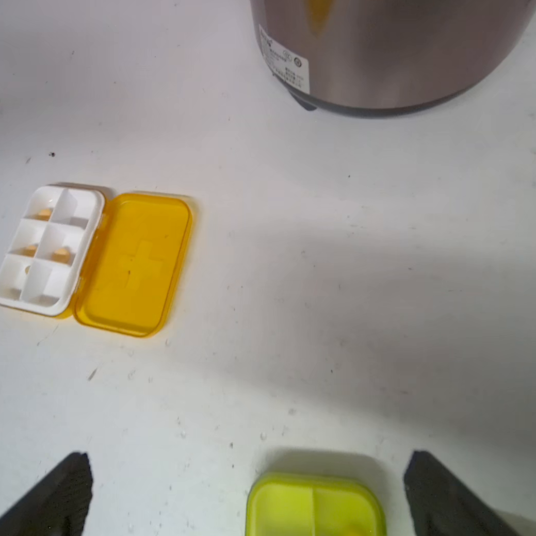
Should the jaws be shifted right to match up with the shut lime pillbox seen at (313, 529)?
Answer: yes
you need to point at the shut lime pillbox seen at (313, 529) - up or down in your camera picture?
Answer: down
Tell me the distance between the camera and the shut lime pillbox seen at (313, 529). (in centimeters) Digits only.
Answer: 17.4
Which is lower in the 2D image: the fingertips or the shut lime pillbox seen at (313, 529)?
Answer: the shut lime pillbox seen at (313, 529)
